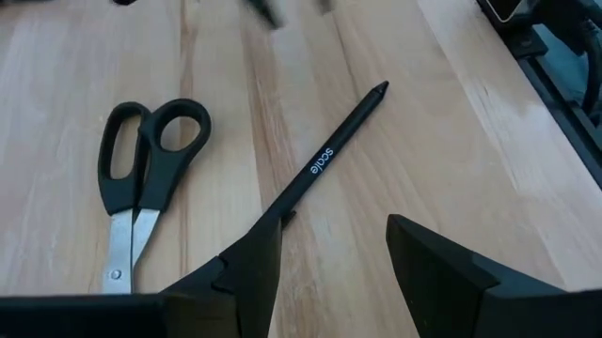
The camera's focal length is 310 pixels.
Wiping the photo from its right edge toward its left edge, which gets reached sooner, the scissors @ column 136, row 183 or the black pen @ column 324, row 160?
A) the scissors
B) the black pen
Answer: B)
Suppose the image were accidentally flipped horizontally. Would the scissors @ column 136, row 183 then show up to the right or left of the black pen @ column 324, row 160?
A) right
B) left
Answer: A)
